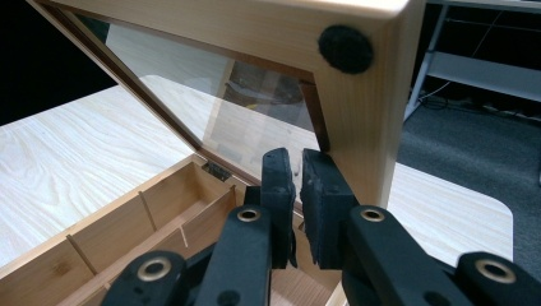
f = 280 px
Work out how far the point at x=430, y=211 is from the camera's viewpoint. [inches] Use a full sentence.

The point at x=430, y=211 lies at roughly 14.4 inches from the camera.

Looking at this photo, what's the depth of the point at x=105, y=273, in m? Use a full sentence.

In camera coordinates, the point at x=105, y=273 has a depth of 0.287 meters.

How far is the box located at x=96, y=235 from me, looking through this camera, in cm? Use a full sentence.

Looking through the camera, the box located at x=96, y=235 is about 26.4 centimeters away.

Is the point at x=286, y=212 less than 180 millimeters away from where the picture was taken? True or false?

true

